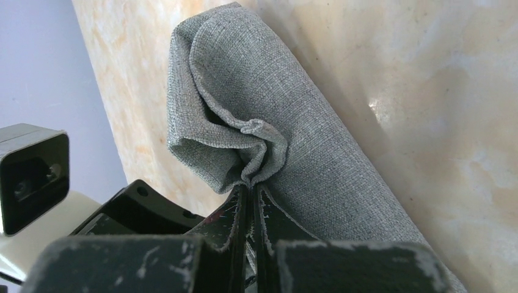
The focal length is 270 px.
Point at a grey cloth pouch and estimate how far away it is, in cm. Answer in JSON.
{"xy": [258, 130], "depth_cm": 11.8}
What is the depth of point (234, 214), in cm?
9.3
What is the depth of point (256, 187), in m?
0.127
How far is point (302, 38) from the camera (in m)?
0.126
